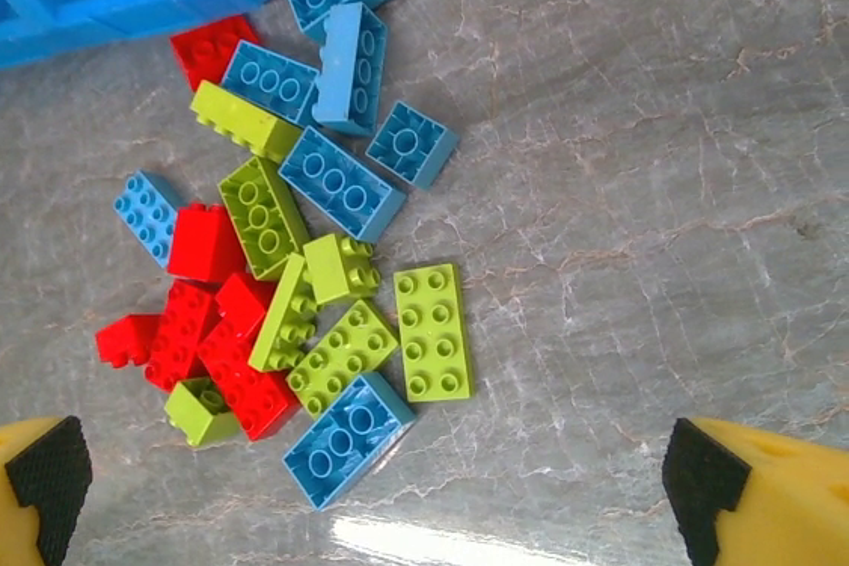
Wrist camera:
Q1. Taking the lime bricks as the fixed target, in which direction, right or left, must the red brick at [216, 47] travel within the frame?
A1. right

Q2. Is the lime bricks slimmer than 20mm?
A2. no

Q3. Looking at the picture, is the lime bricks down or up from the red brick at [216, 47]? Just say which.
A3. down

